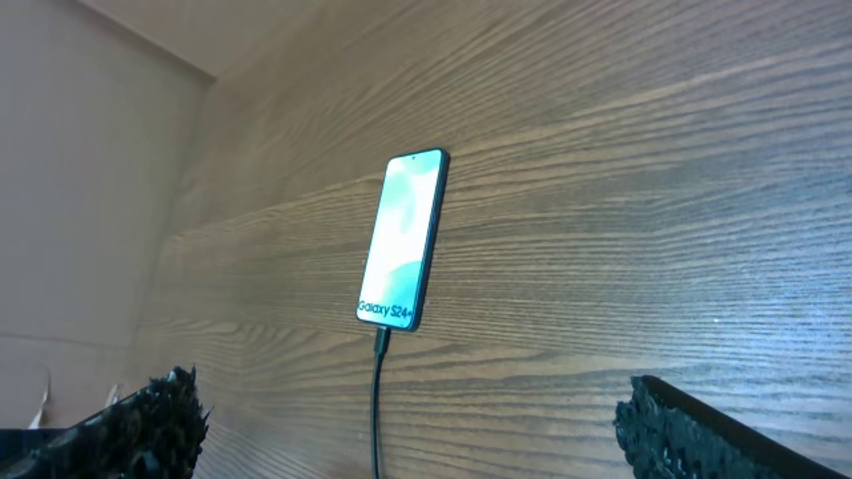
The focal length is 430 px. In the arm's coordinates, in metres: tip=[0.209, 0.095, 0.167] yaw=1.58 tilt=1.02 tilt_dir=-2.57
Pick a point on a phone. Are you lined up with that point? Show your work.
Phone: at (389, 308)
Where the gripper would land, going straight down: (651, 402)
Error right in the picture ≈ -0.192 m
Error up in the picture ≈ 0.076 m
Picture right, in the arm's axes = (cos(yaw), sin(yaw)) = (cos(1.58), sin(1.58)) = (-0.009, 1.000)
Picture up, in the arm's axes = (-sin(yaw), cos(yaw)) = (-1.000, -0.009)
Move = error right × picture right + error up × picture up = -0.192 × (-0.009, 1.000) + 0.076 × (-1.000, -0.009) = (-0.074, -0.193) m
Target = tip + move = (0.209, 0.095) + (-0.074, -0.193) = (0.135, -0.098) m
Distance to move = √((-0.074)² + (-0.193)²) = 0.207 m
Lined up (within 0.02 m)? 0.207 ≥ 0.02, so no
